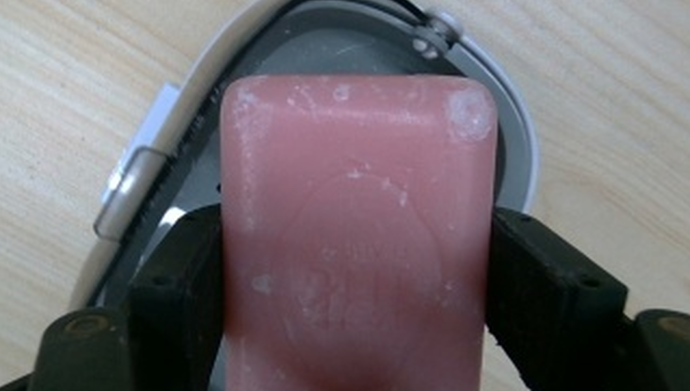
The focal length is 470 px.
Q: checking depth order, the soap dish at column 513, row 135 or the pink soap bar at column 353, row 275 nearer the camera?
A: the pink soap bar
Q: checking depth order, the spot at column 578, row 106 or the spot at column 392, row 266 nearer the camera?
A: the spot at column 392, row 266
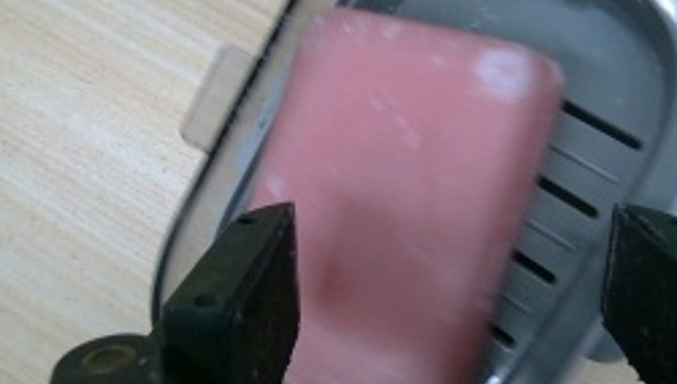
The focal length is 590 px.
Q: checking depth order, the spot at column 134, row 74 or the spot at column 128, row 377 nearer the camera?
A: the spot at column 128, row 377
Q: checking depth order, the spot at column 96, row 12 or the spot at column 228, row 274 nearer the camera?
A: the spot at column 228, row 274
